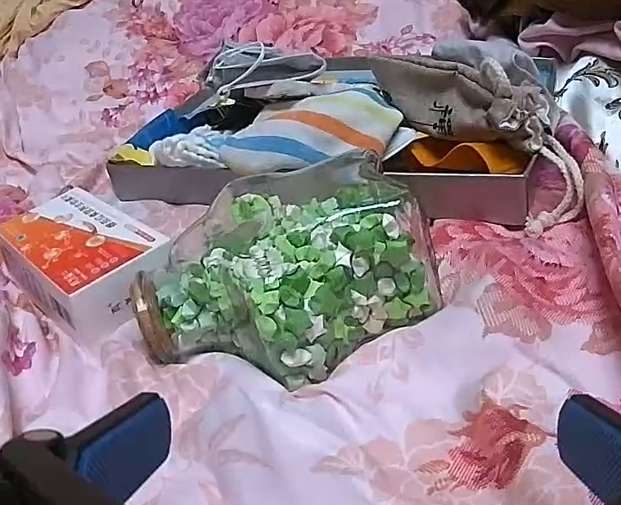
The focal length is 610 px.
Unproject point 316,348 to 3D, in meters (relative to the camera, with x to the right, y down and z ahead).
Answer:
(0.003, 0.047, 0.297)

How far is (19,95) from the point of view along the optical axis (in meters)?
0.679

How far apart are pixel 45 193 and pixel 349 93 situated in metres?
0.261

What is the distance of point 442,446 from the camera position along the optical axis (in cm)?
25.3

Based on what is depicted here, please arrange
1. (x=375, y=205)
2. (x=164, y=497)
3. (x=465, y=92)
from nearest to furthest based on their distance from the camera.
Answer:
(x=164, y=497) < (x=375, y=205) < (x=465, y=92)

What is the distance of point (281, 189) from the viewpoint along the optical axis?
1.221 ft

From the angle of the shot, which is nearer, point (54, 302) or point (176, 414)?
point (176, 414)

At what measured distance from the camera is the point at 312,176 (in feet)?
1.193

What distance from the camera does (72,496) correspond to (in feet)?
0.238

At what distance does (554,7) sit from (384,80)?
0.235 m

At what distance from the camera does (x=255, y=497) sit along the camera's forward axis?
9.05 inches

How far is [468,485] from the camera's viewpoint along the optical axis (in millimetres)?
231

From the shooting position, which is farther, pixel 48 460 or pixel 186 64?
pixel 186 64

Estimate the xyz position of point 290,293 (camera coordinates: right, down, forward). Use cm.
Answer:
(-1.0, 2.0, 29.3)

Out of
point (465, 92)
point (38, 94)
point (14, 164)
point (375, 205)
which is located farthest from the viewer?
point (38, 94)

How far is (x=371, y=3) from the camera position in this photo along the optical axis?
724 millimetres

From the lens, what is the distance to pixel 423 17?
0.711 meters

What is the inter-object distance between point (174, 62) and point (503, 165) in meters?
0.479

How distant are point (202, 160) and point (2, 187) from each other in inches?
7.99

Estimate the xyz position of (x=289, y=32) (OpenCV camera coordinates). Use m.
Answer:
(-0.029, -0.269, 0.714)

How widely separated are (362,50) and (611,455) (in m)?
0.656

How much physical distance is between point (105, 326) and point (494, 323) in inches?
8.72

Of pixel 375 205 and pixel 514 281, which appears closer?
pixel 514 281
